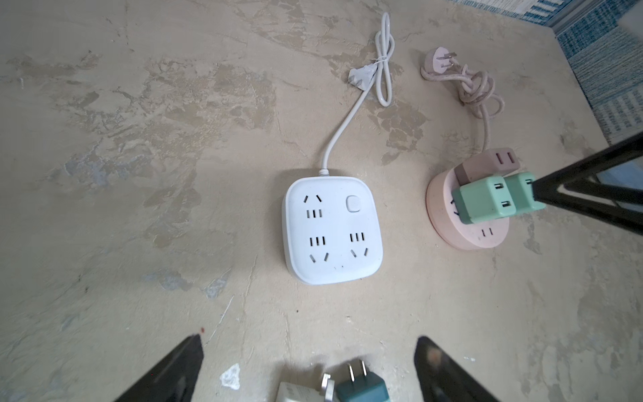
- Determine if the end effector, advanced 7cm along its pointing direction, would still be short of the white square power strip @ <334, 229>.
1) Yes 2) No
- 1) Yes
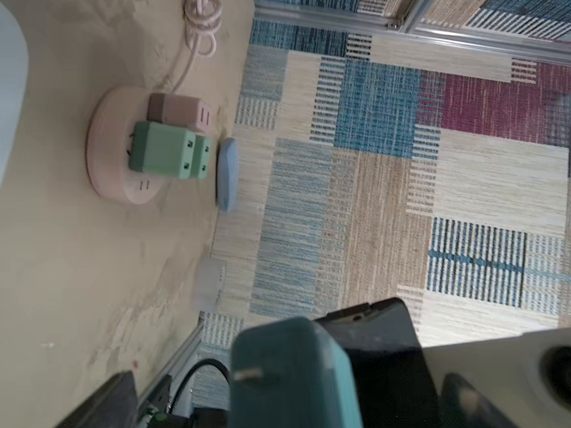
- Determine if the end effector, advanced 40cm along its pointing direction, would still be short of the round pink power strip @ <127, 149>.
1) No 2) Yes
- 1) No
